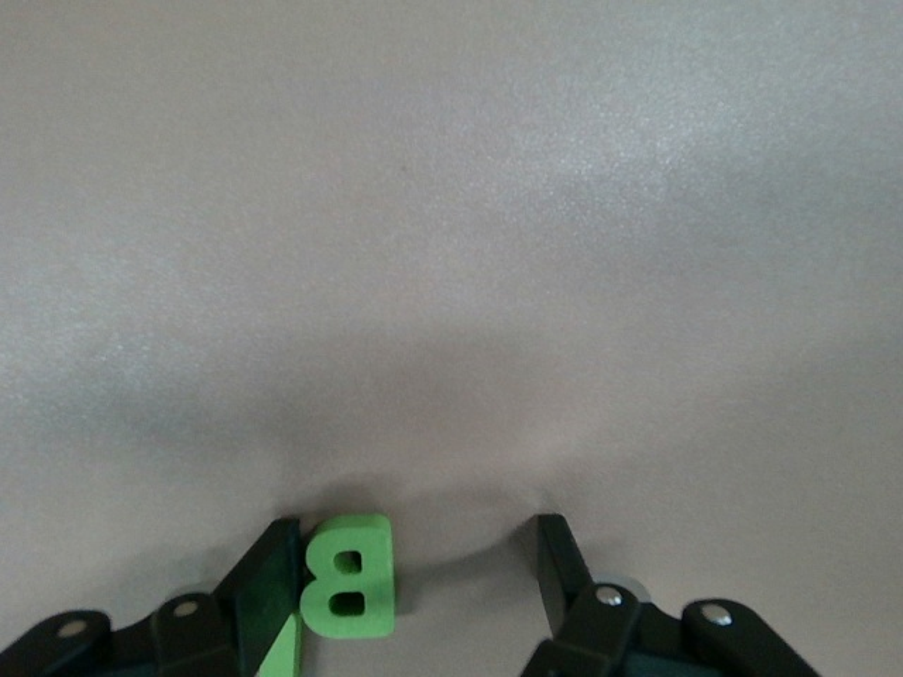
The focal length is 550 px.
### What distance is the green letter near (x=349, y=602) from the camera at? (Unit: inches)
About 5.8 inches from the camera.

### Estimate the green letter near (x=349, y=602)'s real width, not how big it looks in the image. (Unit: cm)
Probably around 2.0 centimetres.

